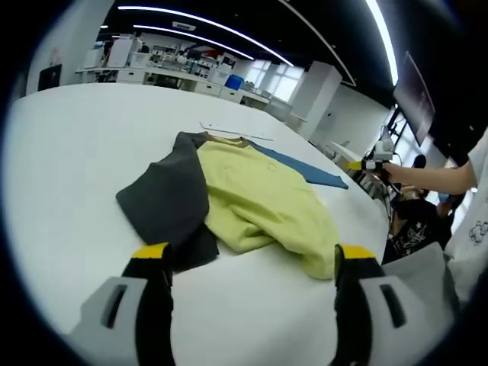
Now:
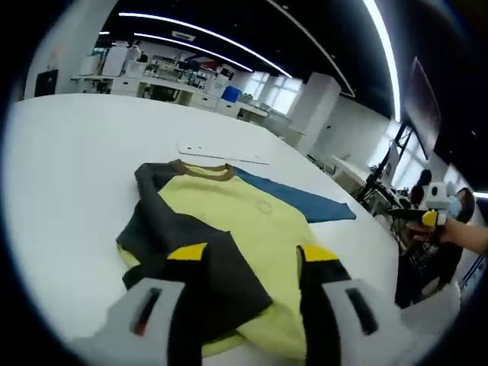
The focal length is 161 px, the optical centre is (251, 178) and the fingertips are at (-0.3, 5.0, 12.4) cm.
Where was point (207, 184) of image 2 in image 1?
[230, 148]
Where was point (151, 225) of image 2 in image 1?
[188, 174]
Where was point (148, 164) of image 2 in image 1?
[184, 132]
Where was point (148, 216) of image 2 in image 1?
[186, 167]
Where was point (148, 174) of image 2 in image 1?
[188, 138]
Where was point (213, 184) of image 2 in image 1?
[233, 149]
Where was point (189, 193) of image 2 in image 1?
[217, 153]
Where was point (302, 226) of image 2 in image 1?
[301, 182]
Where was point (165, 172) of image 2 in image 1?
[198, 138]
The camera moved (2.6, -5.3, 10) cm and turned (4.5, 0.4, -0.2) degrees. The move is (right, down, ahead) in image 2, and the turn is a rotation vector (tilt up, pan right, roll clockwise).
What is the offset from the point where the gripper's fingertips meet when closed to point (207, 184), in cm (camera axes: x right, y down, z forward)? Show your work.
In image 1: (230, 148)
Lens distortion: too large to triangulate
Estimated depth ≈ 28.9 cm
Right of the camera ≈ -8.0 cm
Down from the camera ≈ 1.2 cm
From the fingertips = (right, down, depth) - fingertips = (-8.0, 1.2, 28.9) - (-0.3, 5.0, 12.4) = (-7.7, -3.8, 16.5) cm
Between the fingers? no
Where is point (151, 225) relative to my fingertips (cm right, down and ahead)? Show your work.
In image 1: (188, 174)
Lens distortion: too large to triangulate
Estimated depth ≈ 15.3 cm
Right of the camera ≈ -11.4 cm
Down from the camera ≈ 5.3 cm
From the fingertips = (right, down, depth) - fingertips = (-11.4, 5.3, 15.3) - (-0.3, 5.0, 12.4) = (-11.1, 0.3, 2.9) cm
Between the fingers? no
